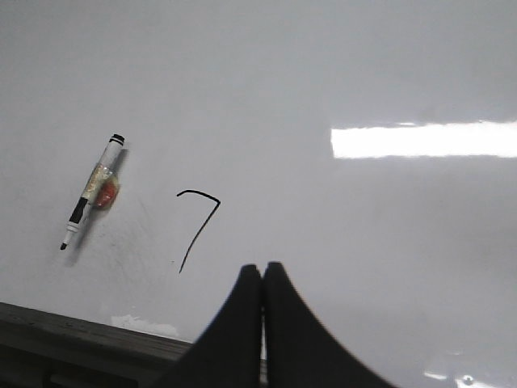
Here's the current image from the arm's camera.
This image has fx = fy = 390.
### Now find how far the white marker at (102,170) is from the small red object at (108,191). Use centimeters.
2.4 centimetres

